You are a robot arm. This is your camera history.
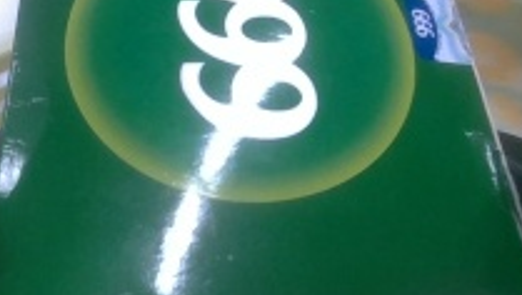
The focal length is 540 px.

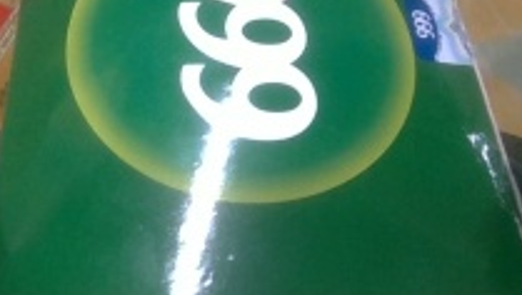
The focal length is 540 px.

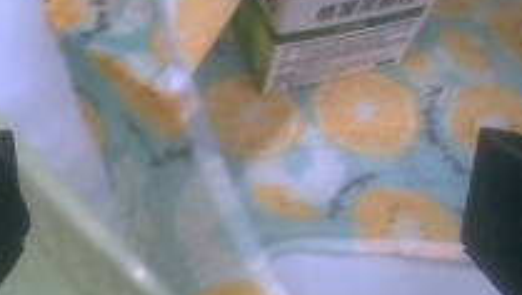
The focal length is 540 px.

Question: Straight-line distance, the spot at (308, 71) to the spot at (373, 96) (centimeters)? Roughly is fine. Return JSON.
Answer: {"result_cm": 4}

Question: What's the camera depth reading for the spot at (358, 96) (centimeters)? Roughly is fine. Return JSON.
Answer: {"result_cm": 27}

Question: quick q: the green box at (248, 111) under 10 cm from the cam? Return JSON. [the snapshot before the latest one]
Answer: {"result": true}

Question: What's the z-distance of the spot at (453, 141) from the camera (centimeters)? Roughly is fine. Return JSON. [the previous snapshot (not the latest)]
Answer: {"result_cm": 7}

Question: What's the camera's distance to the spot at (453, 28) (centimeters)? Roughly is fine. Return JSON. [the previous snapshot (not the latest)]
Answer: {"result_cm": 8}

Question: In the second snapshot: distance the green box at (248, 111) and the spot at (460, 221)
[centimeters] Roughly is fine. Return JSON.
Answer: {"result_cm": 3}

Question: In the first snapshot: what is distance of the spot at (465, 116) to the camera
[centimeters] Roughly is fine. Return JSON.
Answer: {"result_cm": 8}

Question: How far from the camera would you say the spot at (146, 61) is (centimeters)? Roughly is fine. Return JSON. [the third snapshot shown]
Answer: {"result_cm": 16}

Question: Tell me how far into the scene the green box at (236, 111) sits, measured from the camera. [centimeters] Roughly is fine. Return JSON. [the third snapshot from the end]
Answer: {"result_cm": 7}

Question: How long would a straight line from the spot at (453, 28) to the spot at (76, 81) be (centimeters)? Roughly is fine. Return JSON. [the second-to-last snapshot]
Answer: {"result_cm": 5}

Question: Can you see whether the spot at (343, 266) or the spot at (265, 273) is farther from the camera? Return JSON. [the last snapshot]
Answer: {"result": "spot at (343, 266)"}

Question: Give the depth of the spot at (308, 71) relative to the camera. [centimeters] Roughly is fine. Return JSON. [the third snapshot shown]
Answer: {"result_cm": 26}

